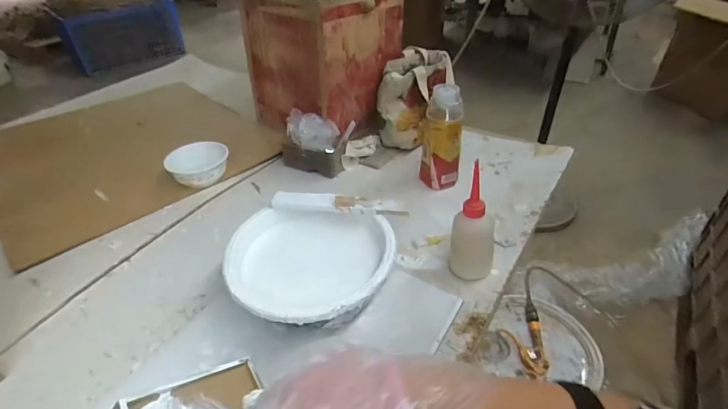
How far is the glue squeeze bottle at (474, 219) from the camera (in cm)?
56.8
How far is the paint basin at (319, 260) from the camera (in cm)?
55.5
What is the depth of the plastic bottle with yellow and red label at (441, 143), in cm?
74.7
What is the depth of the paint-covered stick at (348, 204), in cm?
59.9
